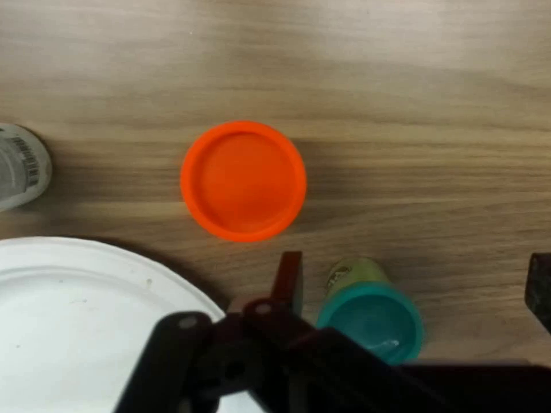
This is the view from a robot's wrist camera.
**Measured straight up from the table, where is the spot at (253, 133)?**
It's 0.053 meters up.

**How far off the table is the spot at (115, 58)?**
Its height is 0.000 meters.

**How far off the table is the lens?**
It's 0.226 meters up.

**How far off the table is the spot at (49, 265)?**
It's 0.015 meters up.

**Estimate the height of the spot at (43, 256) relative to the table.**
Its height is 0.018 meters.

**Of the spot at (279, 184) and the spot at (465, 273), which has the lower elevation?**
It's the spot at (465, 273).

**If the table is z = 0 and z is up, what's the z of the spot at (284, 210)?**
It's 0.054 meters up.

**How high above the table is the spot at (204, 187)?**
Its height is 0.053 meters.

